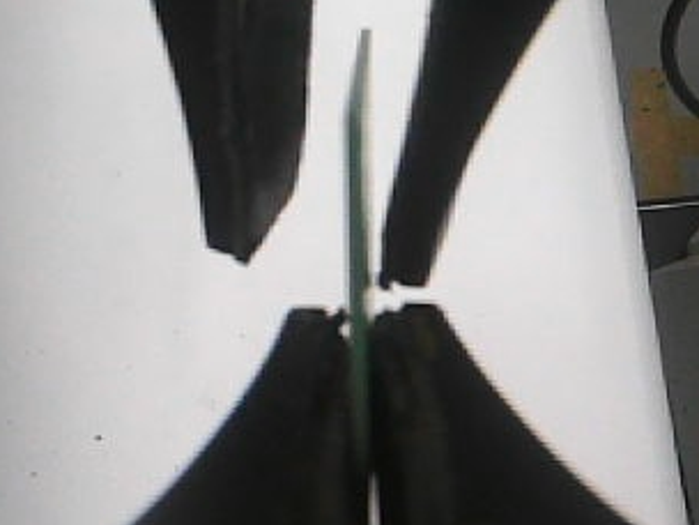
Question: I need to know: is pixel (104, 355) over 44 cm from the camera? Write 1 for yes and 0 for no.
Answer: 0

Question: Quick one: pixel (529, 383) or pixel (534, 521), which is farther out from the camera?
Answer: pixel (529, 383)

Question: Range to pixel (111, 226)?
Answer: roughly 34.3 cm

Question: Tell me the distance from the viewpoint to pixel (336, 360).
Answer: roughly 11.3 cm

